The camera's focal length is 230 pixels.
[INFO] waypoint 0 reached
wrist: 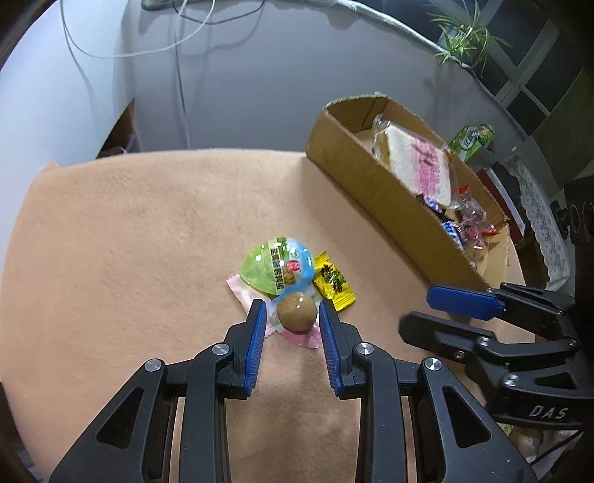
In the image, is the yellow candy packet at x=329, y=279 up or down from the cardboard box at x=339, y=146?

down

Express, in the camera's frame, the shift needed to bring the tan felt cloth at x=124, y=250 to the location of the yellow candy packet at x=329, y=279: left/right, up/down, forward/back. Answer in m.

right by 0.161, down by 0.022, forward by 0.025

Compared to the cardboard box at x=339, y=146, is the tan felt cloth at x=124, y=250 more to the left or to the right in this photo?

left

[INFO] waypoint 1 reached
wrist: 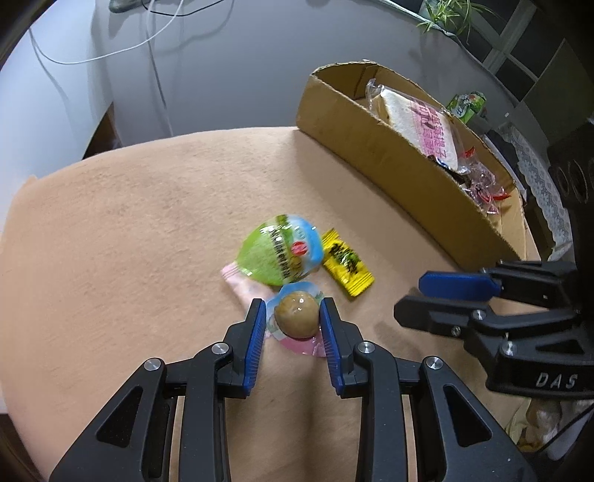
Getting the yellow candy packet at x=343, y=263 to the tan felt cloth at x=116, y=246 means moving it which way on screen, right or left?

left

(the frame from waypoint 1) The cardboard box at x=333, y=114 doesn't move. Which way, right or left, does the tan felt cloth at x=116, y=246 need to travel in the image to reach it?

right

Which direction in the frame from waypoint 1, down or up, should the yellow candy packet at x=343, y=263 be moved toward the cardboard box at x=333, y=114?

up

